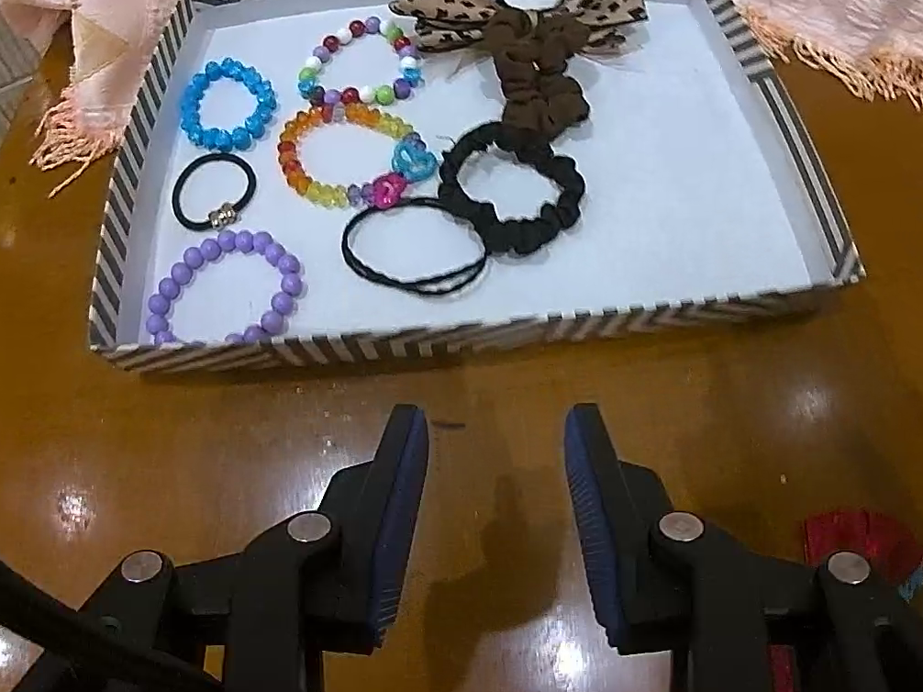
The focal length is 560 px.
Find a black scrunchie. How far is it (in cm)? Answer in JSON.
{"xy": [521, 237], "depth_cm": 23.8}
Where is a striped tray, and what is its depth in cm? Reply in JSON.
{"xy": [709, 217], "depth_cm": 26.1}
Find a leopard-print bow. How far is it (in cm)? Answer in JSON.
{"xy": [454, 13], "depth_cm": 27.1}
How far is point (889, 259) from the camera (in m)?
0.264
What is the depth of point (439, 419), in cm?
21.4
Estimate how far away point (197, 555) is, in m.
0.181
